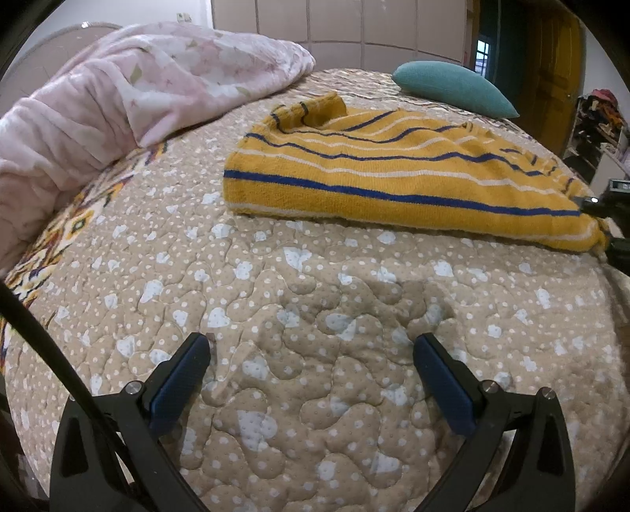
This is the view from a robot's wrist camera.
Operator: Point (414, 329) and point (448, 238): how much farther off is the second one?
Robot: 38 mm
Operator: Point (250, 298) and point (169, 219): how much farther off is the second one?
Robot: 45 mm
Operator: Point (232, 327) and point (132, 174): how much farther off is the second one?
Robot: 148 mm
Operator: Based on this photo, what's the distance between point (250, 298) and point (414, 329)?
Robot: 84 mm
